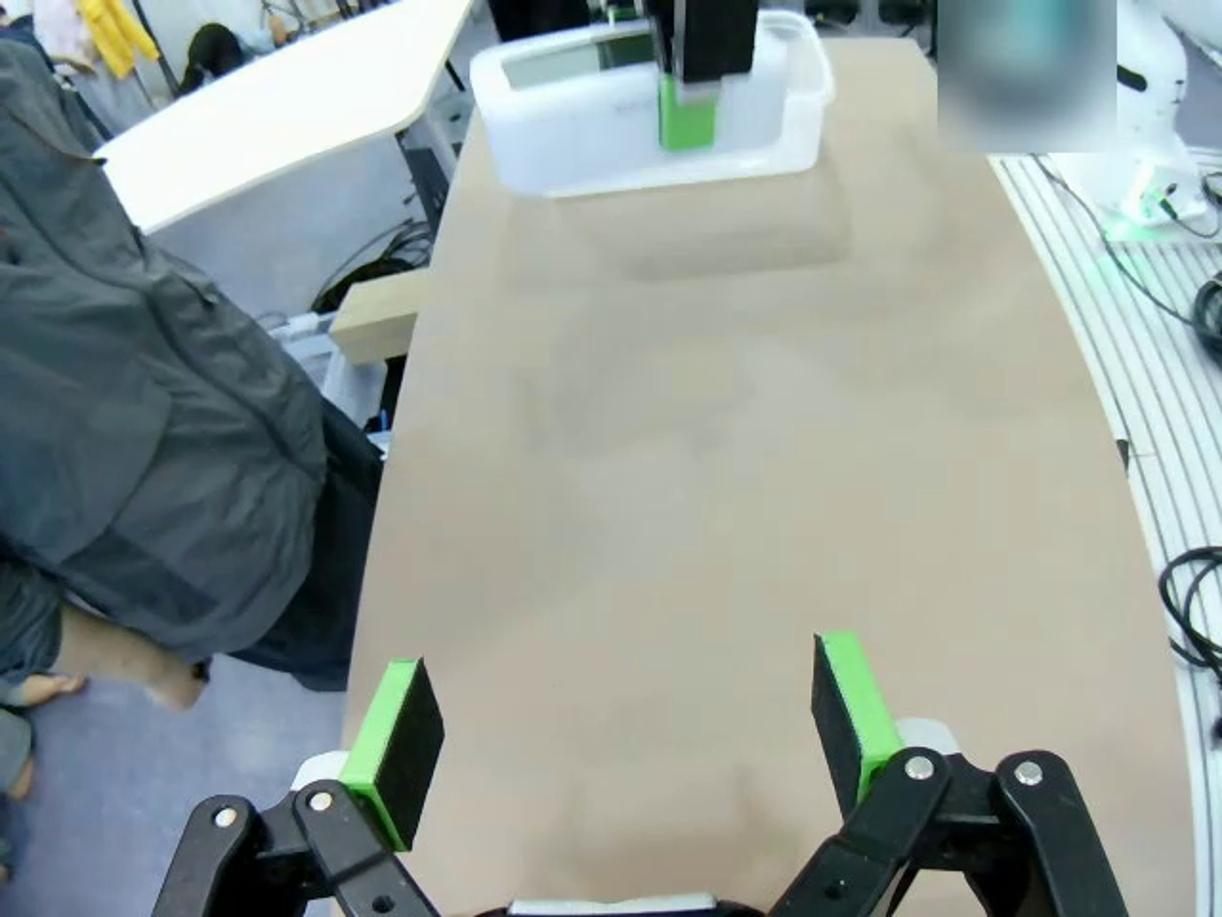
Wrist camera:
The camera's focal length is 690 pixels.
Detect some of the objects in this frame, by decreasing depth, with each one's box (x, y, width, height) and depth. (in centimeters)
- beige wooden block: [330, 269, 98, 96]; 165.4 cm
- white table: [99, 0, 371, 233]; 98.1 cm
- white table: [993, 157, 229, 758]; 58.8 cm
- dark gray jacket: [0, 42, 327, 638]; 50.2 cm

